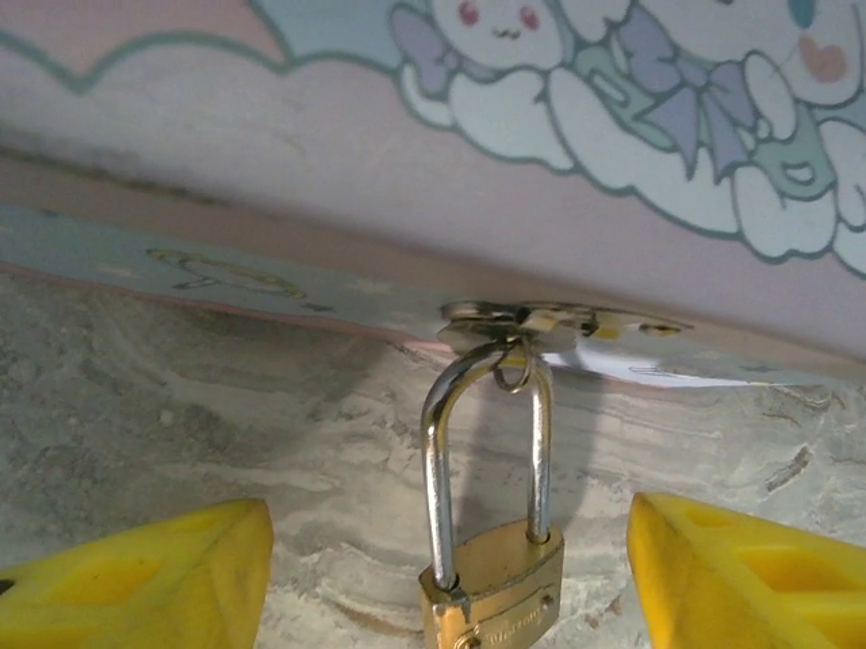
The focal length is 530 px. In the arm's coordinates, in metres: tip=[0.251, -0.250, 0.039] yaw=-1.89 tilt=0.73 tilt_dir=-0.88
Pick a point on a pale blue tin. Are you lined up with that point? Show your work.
Pale blue tin: pixel (406, 162)
Going straight down, the gripper lands at: (398, 503)
Error right in the picture ≈ -0.028 m
Error up in the picture ≈ 0.040 m
Picture right, in the arm's axes = (cos(yaw), sin(yaw)) = (cos(-1.89), sin(-1.89)) = (-0.314, -0.949)
Picture up, in the arm's axes = (-sin(yaw), cos(yaw)) = (0.949, -0.314)
Move = error right * picture right + error up * picture up = -0.028 * (-0.314, -0.949) + 0.040 * (0.949, -0.314) = (0.047, 0.014) m
Goal = tip + move = (0.251, -0.250) + (0.047, 0.014) = (0.298, -0.236) m
Distance to move = sqrt(0.047^2 + 0.014^2) = 0.049 m
Lined up (within 0.02 m)? 0.049 >= 0.02, so no
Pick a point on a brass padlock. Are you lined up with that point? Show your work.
Brass padlock: pixel (494, 584)
Going straight down, the gripper lands at: (398, 503)
Error right in the picture ≈ 0.010 m
Error up in the picture ≈ -0.011 m
Picture right, in the arm's axes = (cos(yaw), sin(yaw)) = (cos(-1.89), sin(-1.89)) = (-0.314, -0.949)
Picture up, in the arm's axes = (-sin(yaw), cos(yaw)) = (0.949, -0.314)
Move = error right * picture right + error up * picture up = 0.010 * (-0.314, -0.949) + (-0.011) * (0.949, -0.314) = (-0.014, -0.006) m
Goal = tip + move = (0.251, -0.250) + (-0.014, -0.006) = (0.237, -0.256) m
Distance to move = sqrt((-0.014)^2 + (-0.006)^2) = 0.015 m
Lined up (within 0.02 m)? 0.015 < 0.02, so yes
